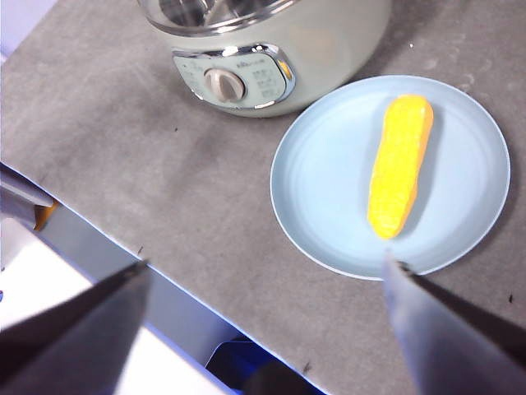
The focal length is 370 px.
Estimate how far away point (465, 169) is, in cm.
32.0
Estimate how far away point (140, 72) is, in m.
0.55
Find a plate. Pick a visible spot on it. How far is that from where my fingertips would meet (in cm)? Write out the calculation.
Where the fingertips would meet: pixel (269, 267), depth: about 13.4 cm
Plate: pixel (320, 182), depth: about 36.3 cm
Ahead = object depth - fingertip depth = 36.3 - 13.4 = 22.9 cm
Right of the fingertips: about 5.1 cm
Down from the fingertips: about -4.0 cm
Distance = sqrt(ahead^2 + right^2 + down^2) = sqrt(22.9^2 + 5.1^2 + (-4.0)^2) = 23.8 cm
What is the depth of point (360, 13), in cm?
33.1
